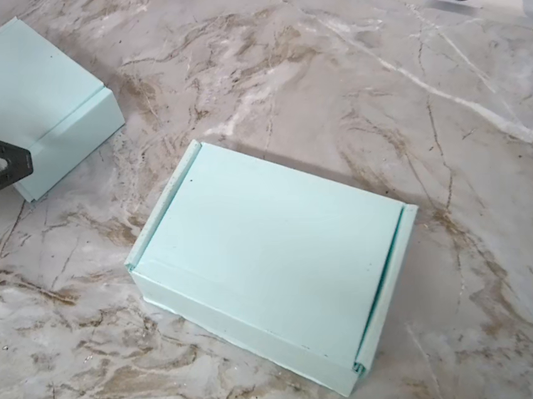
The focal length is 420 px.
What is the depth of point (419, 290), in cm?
27.3
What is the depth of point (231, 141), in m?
0.36
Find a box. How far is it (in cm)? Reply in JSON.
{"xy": [266, 252], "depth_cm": 25.8}
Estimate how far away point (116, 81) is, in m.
0.41
